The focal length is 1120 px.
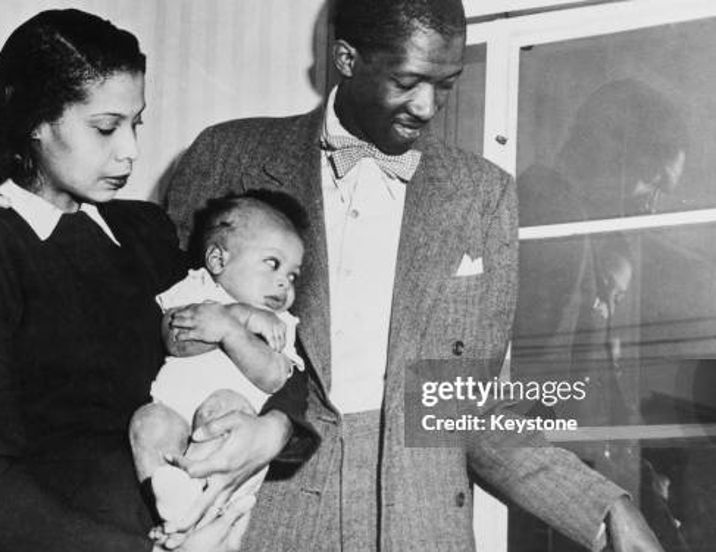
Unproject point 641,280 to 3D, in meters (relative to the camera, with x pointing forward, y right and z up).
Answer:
(1.80, 0.45, -0.01)

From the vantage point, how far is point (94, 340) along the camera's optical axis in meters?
1.19

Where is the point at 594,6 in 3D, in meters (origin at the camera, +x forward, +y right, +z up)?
(1.93, 0.40, 0.46)

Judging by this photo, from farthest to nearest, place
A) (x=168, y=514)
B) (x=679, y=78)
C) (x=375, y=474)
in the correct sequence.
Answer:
(x=679, y=78)
(x=375, y=474)
(x=168, y=514)

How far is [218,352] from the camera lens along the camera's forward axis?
128 cm

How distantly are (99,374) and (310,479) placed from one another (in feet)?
1.32

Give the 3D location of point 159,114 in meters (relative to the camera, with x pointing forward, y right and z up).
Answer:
(2.01, -0.36, 0.29)

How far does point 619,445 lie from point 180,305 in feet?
2.61

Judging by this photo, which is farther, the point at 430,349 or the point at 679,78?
the point at 679,78

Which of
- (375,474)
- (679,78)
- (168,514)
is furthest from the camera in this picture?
(679,78)

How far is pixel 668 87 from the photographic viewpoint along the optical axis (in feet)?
6.04

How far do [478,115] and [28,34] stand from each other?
0.91 m

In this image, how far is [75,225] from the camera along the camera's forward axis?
1259 millimetres

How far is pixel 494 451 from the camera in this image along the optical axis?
1590mm

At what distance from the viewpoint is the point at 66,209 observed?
1273mm

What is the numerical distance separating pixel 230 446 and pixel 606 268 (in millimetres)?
865

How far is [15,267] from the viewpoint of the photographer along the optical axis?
3.83 ft

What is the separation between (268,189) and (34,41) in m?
0.44

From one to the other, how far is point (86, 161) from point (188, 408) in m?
0.30

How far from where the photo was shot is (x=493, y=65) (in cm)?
197

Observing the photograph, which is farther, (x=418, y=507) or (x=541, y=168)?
(x=541, y=168)

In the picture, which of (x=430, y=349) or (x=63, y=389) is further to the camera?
(x=430, y=349)

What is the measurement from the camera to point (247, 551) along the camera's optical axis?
149 centimetres
